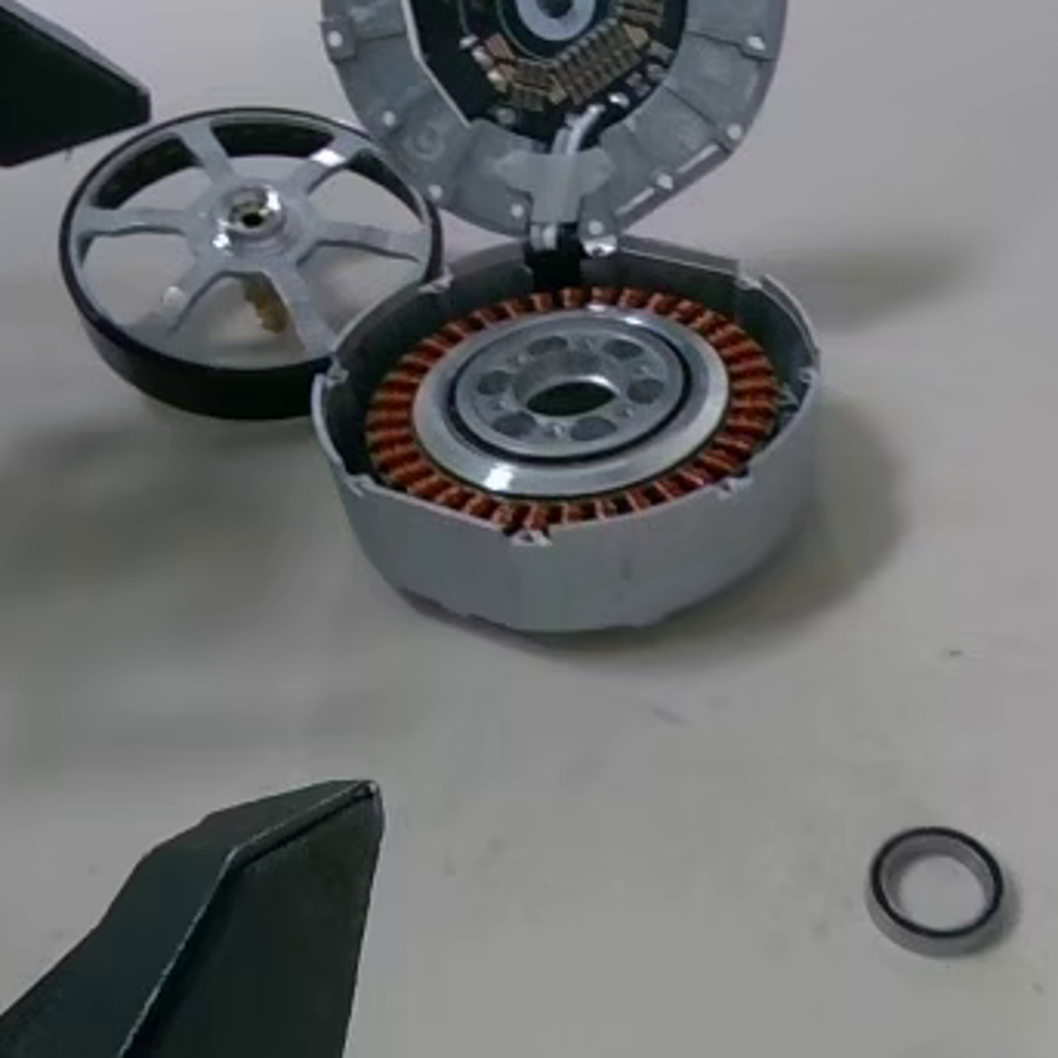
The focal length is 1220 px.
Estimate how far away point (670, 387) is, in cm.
23.0
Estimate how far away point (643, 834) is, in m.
0.20
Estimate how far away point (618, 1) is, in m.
0.24
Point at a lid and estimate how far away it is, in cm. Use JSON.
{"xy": [547, 84], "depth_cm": 24.8}
